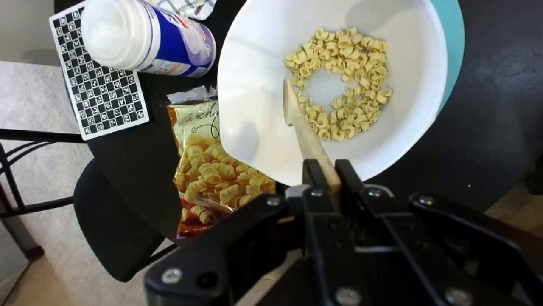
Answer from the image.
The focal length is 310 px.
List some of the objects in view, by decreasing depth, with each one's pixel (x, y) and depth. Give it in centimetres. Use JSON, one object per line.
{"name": "black chair", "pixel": [123, 243], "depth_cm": 119.8}
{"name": "black and white checkered board", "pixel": [104, 100], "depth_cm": 72.3}
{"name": "pasta piece", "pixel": [203, 214], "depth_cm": 60.7}
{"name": "pasta piece", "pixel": [226, 195], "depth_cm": 60.5}
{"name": "pasta piece", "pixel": [253, 191], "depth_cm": 59.8}
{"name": "pasta bag", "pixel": [211, 185], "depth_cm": 59.6}
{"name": "pasta piece", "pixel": [194, 188], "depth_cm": 59.2}
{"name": "pasta piece", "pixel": [208, 172], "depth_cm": 58.4}
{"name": "pasta piece", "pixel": [226, 172], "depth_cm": 58.1}
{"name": "pasta piece", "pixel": [180, 180], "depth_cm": 58.0}
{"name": "pasta piece", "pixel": [216, 150], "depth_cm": 57.9}
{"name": "pasta piece", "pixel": [196, 157], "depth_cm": 57.2}
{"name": "pasta piece", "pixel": [324, 134], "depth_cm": 52.2}
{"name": "pasta piece", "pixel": [320, 34], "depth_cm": 50.5}
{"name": "pasta piece", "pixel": [344, 41], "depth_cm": 48.6}
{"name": "white bowl", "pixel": [252, 70], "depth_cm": 48.0}
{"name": "white and blue canister", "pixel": [138, 35], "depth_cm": 43.7}
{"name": "teal round mat", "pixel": [449, 12], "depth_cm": 33.3}

